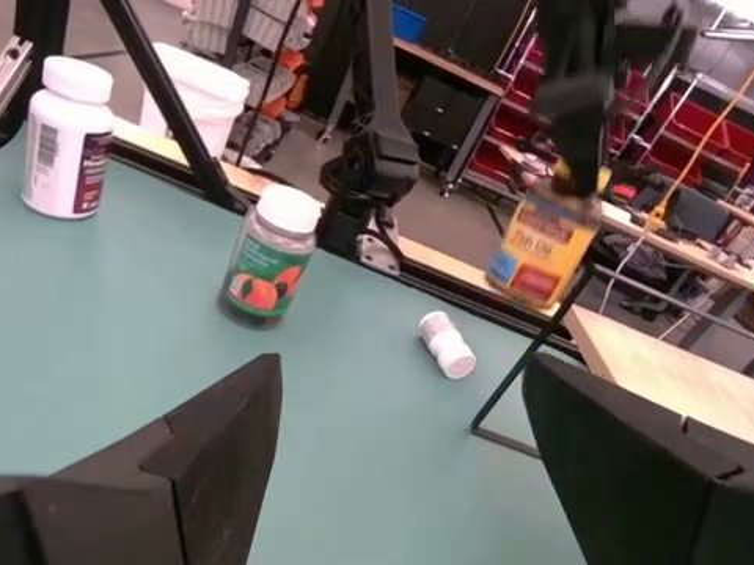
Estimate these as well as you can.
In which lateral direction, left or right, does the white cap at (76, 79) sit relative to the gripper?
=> left
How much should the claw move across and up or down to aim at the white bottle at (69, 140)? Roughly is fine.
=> 246 millimetres left / 22 millimetres up
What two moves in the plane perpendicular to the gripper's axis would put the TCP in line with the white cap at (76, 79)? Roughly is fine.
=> 235 millimetres left / 69 millimetres up
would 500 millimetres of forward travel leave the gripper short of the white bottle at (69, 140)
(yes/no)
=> no
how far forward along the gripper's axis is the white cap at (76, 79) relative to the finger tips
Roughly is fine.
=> approx. 348 millimetres
